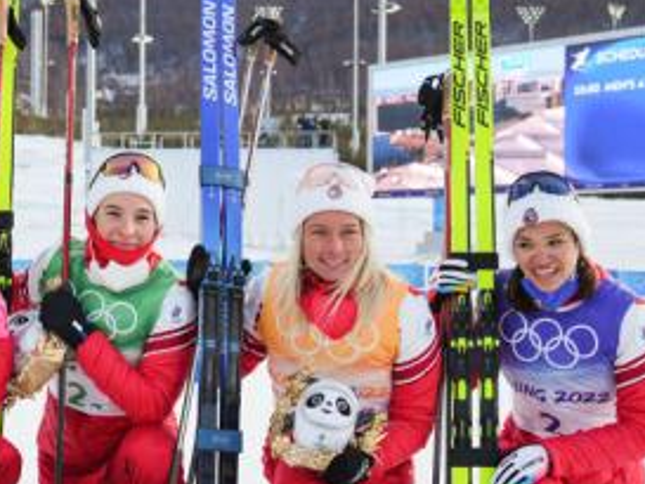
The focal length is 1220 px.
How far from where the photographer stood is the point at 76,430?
3383 mm

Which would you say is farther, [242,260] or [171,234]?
[171,234]

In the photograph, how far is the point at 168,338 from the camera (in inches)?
127

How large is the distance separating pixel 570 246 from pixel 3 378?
1.57 m

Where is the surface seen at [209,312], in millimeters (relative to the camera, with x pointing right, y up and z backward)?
(-299, -187, -3212)

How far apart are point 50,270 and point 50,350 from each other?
31 centimetres

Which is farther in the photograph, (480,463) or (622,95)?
(622,95)

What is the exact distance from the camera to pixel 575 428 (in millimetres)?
3472

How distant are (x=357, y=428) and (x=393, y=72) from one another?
82.4 ft

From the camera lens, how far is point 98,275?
3.28 meters

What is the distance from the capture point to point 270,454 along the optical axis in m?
3.38

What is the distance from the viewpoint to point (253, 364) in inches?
137

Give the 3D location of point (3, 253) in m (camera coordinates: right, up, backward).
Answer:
(-0.87, -0.03, -3.29)

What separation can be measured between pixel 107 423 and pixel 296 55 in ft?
4.32

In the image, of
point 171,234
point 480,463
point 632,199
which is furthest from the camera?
point 632,199

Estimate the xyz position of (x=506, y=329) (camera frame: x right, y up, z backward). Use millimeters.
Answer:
(513, -246, -3486)

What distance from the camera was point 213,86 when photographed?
350 cm

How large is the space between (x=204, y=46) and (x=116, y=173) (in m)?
0.49

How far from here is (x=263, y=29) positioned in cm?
359

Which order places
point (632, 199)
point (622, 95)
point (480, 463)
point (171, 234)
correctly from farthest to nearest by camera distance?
point (632, 199)
point (171, 234)
point (622, 95)
point (480, 463)

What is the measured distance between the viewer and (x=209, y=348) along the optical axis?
320 cm

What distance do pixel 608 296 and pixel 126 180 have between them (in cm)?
135

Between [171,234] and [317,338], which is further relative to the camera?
[171,234]
